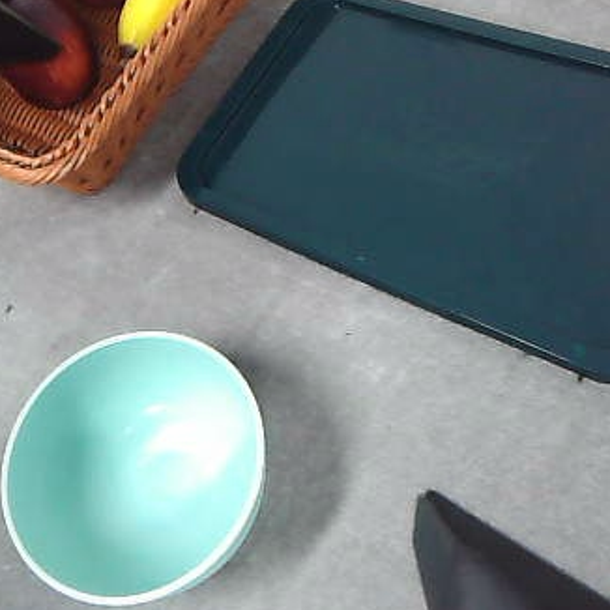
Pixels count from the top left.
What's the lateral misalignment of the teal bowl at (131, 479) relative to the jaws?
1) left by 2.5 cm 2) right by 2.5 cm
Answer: 1
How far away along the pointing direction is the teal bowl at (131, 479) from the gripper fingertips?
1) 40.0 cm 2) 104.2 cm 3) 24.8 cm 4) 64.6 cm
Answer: 3
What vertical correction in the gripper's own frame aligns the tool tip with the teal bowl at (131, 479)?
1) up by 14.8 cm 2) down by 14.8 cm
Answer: 2
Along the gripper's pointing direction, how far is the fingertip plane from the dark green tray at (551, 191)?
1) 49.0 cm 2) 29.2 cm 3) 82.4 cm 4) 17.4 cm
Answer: 2
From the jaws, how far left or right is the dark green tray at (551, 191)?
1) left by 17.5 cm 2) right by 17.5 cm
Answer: 2
